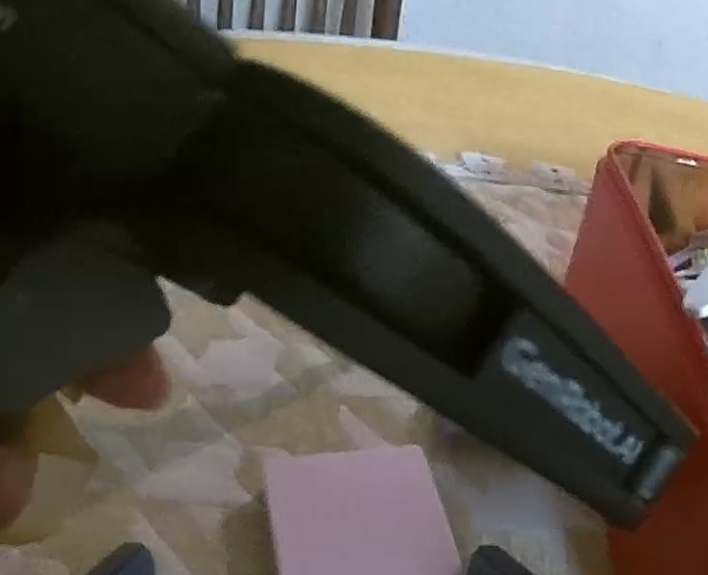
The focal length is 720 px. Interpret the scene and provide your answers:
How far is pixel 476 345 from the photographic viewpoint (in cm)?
8.0

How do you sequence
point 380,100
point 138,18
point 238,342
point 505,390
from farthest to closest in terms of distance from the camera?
point 380,100 → point 238,342 → point 505,390 → point 138,18

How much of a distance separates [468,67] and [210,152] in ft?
1.36

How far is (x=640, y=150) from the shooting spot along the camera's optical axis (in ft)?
0.73

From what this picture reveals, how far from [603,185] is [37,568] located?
0.639ft

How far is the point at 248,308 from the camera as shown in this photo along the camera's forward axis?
237 mm

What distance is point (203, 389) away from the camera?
20.6cm

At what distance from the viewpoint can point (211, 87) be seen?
0.223 feet

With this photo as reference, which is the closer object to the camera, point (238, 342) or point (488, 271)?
point (488, 271)

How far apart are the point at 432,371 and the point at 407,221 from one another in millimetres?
17

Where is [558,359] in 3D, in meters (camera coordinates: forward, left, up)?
(0.083, -0.025, -0.008)

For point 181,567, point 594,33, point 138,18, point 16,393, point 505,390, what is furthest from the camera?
point 594,33

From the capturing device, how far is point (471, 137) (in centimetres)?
36.2

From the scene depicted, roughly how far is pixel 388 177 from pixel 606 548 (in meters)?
0.14

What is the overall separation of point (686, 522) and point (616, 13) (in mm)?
1163

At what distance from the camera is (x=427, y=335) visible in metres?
0.08

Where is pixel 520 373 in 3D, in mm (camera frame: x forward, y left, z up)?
(82, -20, -10)

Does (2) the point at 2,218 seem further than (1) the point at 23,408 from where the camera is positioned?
No

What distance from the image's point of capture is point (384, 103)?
389 mm

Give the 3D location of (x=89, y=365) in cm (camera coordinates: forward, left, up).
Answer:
(11.3, 4.4, -1.2)

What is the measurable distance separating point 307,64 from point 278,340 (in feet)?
0.86

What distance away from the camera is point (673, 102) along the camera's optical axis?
0.46 metres

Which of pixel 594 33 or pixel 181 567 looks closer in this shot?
pixel 181 567
